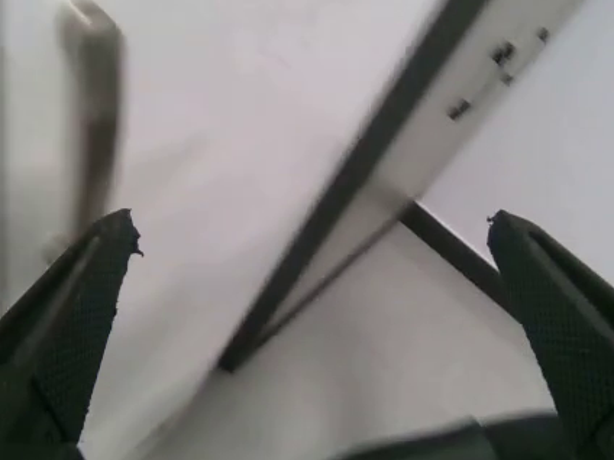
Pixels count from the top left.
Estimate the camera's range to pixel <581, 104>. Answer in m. Around 0.971 metres
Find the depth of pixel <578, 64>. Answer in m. Around 0.940 metres
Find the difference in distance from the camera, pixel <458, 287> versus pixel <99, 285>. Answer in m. Around 1.193 metres
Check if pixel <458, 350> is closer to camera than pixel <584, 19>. Nope
